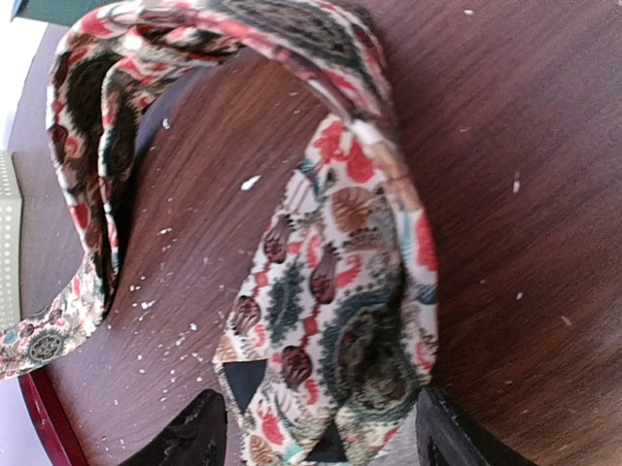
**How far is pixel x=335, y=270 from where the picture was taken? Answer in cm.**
10.2 cm

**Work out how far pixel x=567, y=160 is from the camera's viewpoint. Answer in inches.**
2.9 in

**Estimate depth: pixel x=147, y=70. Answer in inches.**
4.5 in

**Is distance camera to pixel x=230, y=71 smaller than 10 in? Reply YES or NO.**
YES

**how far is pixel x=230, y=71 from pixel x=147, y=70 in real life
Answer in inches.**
1.4 in

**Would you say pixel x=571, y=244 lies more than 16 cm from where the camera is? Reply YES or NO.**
NO

